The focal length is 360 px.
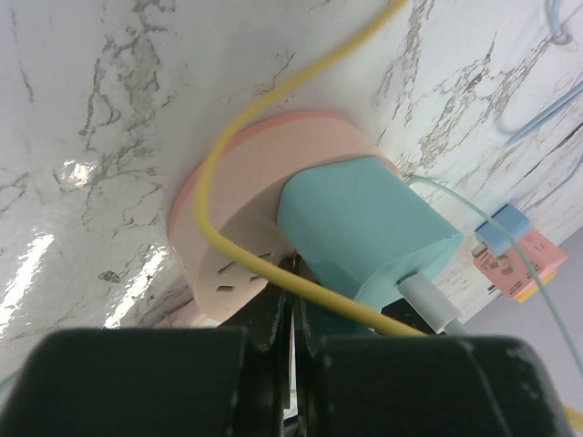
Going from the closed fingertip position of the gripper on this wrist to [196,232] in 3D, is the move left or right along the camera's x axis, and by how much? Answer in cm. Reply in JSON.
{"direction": "left", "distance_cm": 3.2}

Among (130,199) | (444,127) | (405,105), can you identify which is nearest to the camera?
(130,199)

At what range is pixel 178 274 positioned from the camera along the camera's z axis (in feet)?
0.546

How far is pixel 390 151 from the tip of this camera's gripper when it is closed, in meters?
0.082

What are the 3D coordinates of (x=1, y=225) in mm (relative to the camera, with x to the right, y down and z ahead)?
(-90, 2, 107)

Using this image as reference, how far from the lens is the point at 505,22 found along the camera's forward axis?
0.160 m

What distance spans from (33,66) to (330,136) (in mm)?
84

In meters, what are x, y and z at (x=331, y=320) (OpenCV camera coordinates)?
(0.008, 0.023, 0.082)

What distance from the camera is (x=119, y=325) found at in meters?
0.170

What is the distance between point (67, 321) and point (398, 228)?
142 mm

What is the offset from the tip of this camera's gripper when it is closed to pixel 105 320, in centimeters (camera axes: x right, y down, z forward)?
(-8.6, 2.8, 1.3)

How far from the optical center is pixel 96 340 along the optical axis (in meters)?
0.033

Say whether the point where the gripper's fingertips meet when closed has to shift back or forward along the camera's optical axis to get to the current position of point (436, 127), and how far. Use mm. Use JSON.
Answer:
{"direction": "forward", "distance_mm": 41}

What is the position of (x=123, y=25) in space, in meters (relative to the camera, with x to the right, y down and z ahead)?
(-0.043, -0.049, 0.088)

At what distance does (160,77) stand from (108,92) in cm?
1.5

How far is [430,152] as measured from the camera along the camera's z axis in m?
0.205

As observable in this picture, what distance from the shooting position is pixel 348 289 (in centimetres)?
9.6

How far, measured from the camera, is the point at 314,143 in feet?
0.389

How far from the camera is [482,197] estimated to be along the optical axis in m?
0.298

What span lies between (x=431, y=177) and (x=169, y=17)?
0.596 feet

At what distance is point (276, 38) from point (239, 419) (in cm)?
10.8

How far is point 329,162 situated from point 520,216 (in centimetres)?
30.6

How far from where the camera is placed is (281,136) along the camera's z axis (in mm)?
121

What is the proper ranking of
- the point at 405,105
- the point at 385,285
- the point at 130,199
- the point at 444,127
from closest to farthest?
the point at 385,285 < the point at 130,199 < the point at 405,105 < the point at 444,127

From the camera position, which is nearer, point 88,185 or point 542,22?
point 88,185

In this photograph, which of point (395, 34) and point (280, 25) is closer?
point (280, 25)

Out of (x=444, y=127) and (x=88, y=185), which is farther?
(x=444, y=127)
